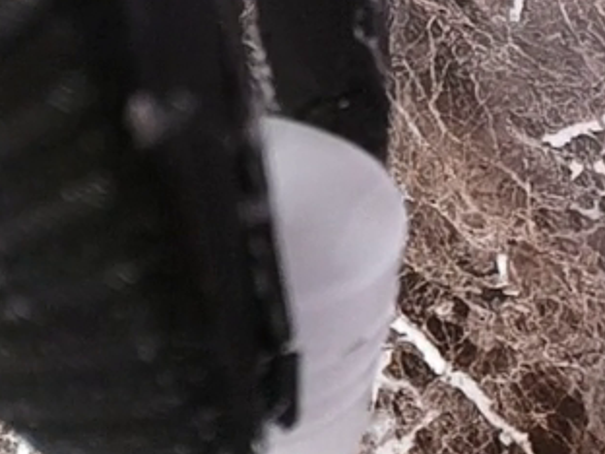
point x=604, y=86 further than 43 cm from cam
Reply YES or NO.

NO

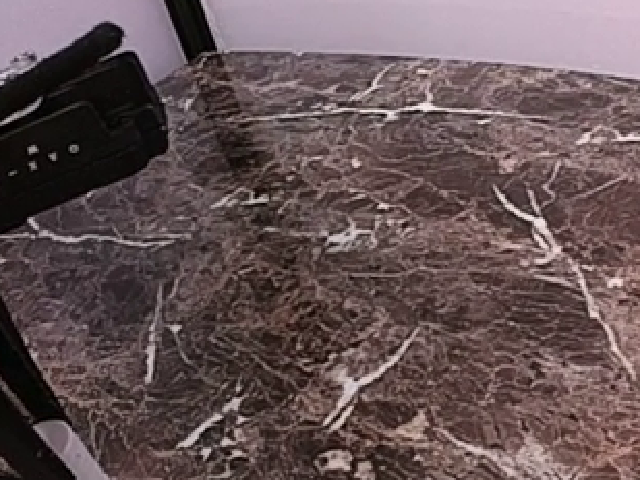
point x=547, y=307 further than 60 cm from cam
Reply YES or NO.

NO

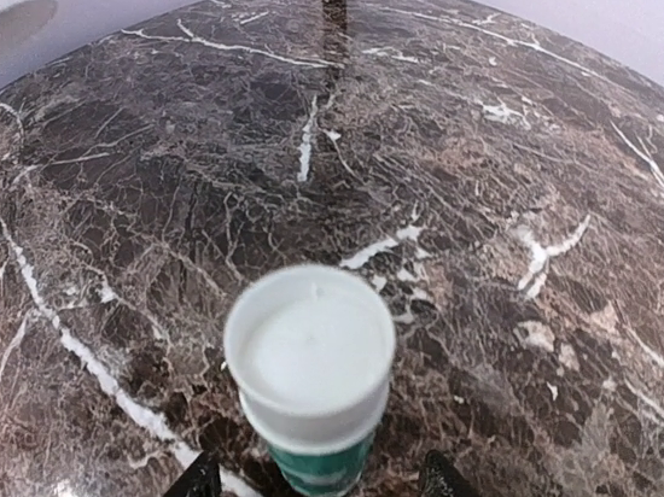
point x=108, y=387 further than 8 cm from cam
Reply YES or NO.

YES

